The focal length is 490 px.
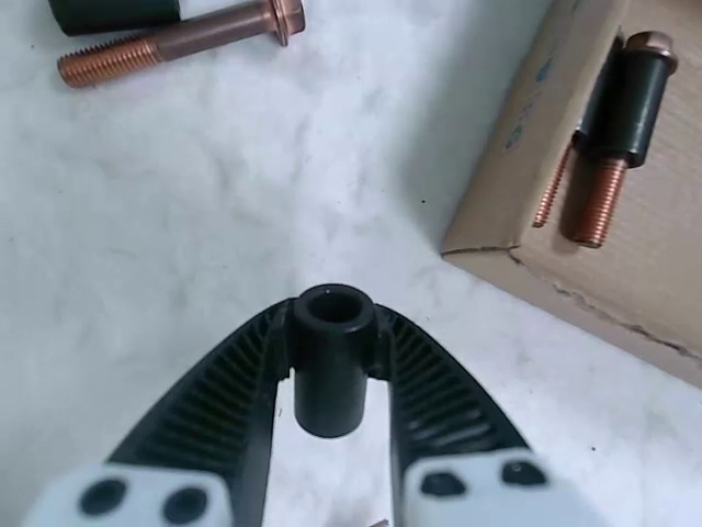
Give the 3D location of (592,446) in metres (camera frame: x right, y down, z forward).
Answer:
(0.077, 0.061, 0.167)

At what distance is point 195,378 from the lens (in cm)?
10.1

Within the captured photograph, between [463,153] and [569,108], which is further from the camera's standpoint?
[463,153]

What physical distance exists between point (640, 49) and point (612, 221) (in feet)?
0.18

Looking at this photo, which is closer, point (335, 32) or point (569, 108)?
point (569, 108)

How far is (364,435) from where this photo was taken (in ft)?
0.52

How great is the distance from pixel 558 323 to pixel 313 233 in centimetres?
8.8

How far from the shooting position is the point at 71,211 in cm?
14.6

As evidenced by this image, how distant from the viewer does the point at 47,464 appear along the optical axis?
140mm

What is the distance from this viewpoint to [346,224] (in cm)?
15.9

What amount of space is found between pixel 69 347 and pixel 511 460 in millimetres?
126

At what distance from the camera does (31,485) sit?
138 mm

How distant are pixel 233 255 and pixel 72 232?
46mm

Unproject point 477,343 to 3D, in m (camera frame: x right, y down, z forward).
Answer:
(0.038, 0.026, 0.164)

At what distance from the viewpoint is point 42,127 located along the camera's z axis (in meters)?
0.15

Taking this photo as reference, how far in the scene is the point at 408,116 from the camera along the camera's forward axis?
0.537 ft

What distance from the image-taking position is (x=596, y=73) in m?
0.12

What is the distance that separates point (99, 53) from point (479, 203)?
0.12 m

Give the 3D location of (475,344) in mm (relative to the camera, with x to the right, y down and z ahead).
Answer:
(37, 26, 164)

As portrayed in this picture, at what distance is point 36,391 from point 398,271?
11.2cm

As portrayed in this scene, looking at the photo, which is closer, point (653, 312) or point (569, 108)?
point (569, 108)
